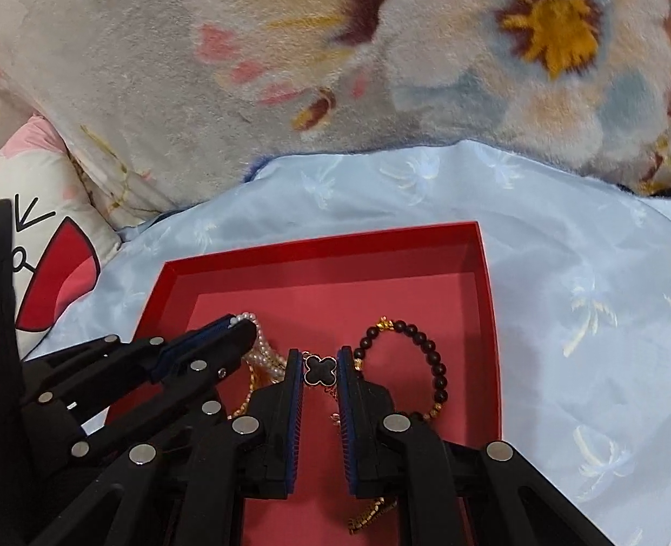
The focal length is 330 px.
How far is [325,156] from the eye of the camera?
29.3 centimetres

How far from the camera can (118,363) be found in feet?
0.398

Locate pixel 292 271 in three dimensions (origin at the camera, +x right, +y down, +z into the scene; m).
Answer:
(-0.031, -0.001, 0.242)

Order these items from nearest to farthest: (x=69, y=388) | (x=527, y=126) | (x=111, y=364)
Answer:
(x=69, y=388), (x=111, y=364), (x=527, y=126)

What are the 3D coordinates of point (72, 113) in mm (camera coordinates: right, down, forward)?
(-324, -202, 284)

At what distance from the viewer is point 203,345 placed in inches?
5.51

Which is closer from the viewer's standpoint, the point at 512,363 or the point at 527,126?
the point at 512,363

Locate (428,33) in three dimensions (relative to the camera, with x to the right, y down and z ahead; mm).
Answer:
(61, -151, 167)

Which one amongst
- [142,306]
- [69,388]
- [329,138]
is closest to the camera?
[69,388]

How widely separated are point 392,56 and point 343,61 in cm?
3.5

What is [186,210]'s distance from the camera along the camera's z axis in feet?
1.304

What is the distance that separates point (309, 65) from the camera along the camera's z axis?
21.1 centimetres

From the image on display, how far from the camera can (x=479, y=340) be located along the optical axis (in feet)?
0.609

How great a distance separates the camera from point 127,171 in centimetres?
37.7

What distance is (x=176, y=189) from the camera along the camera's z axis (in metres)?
0.383

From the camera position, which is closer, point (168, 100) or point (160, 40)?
point (160, 40)

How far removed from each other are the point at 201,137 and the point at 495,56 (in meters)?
0.280

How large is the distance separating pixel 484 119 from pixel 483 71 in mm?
41

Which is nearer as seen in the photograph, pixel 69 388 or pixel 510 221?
pixel 69 388

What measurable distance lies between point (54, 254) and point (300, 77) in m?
0.422

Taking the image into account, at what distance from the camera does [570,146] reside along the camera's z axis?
0.643ft

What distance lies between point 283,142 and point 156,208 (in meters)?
0.253

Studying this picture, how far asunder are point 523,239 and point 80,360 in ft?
0.837
